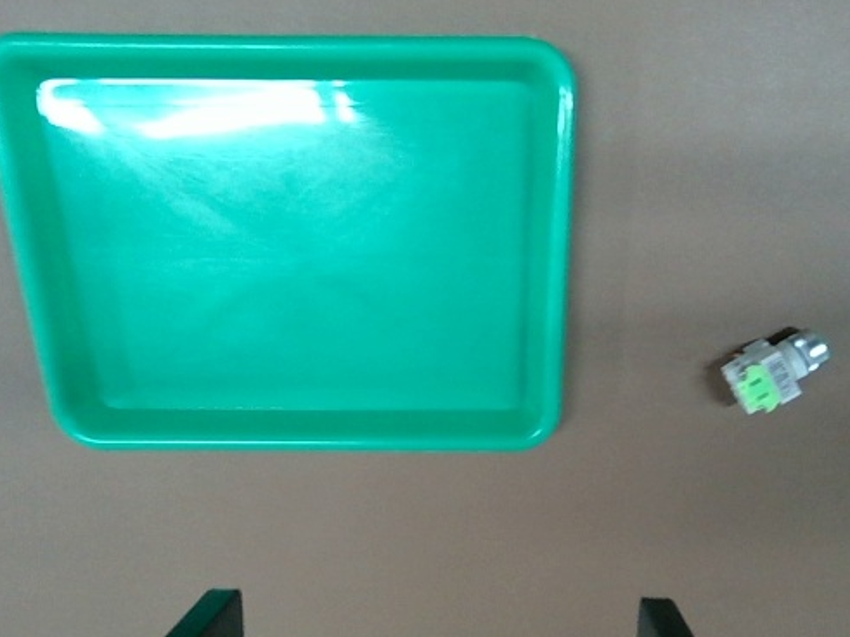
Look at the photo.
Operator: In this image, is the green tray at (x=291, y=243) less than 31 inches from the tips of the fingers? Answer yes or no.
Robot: Yes
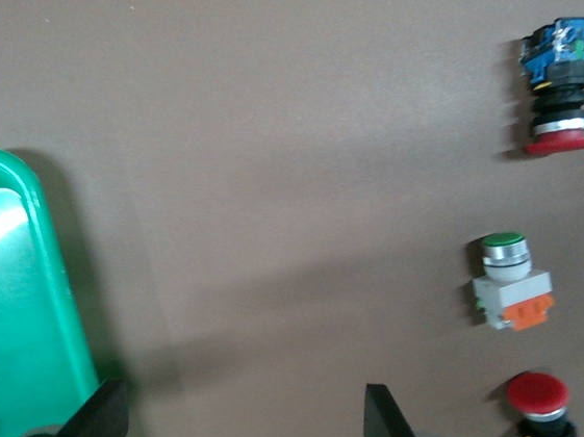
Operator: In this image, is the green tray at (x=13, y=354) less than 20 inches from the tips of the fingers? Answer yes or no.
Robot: Yes
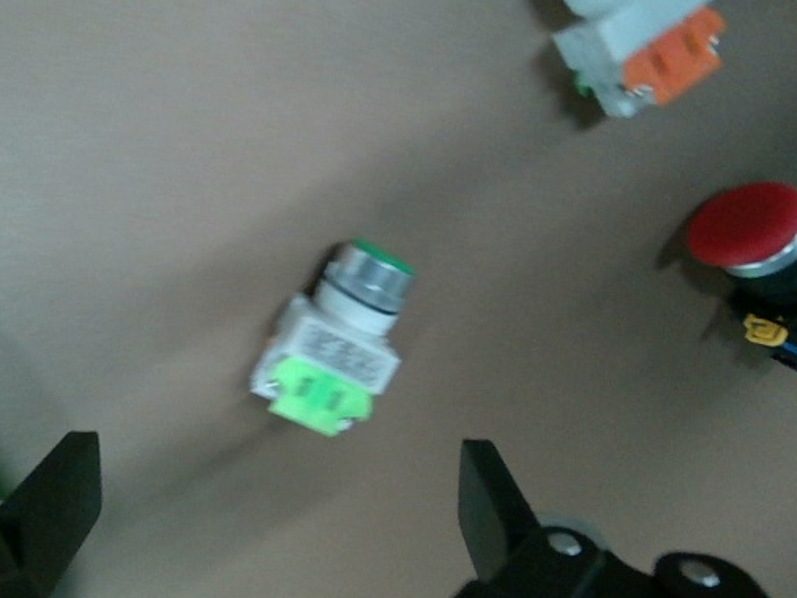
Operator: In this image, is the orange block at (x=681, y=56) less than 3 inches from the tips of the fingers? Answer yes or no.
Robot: No
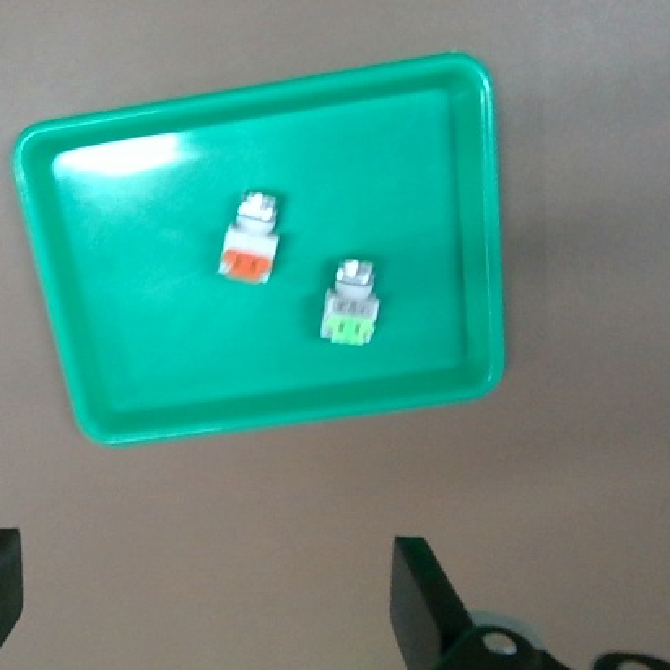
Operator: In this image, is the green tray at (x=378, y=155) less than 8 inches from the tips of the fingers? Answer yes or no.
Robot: No
